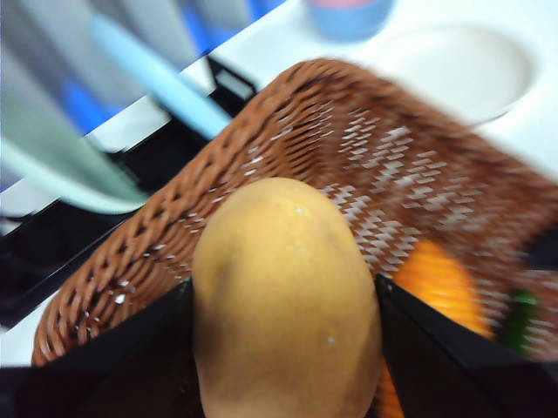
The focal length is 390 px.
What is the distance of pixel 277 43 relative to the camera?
0.661 m

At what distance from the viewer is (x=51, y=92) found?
0.577m

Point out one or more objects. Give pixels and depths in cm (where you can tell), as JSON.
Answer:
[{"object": "corn", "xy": [439, 288]}, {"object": "tan potato", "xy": [282, 300], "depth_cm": 9.9}]

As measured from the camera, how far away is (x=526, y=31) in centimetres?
55.2

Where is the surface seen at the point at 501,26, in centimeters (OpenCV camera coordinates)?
(30.8, -26.2, 56.6)

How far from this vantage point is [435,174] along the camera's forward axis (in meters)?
0.278

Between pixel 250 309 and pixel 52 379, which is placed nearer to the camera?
pixel 52 379

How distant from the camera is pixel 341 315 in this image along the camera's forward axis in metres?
0.103

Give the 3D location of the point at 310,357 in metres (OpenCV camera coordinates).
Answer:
(0.006, 0.037, 0.100)

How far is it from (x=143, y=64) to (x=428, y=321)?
1.228ft

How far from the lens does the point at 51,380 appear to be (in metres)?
0.061

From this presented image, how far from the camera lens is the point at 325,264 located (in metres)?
0.105

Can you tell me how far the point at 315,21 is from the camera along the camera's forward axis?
60.1cm

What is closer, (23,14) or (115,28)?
(115,28)

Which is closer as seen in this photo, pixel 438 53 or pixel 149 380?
pixel 149 380

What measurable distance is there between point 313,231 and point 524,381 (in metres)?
0.059

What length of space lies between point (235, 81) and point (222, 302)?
45.4cm

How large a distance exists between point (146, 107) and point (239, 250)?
59.2cm
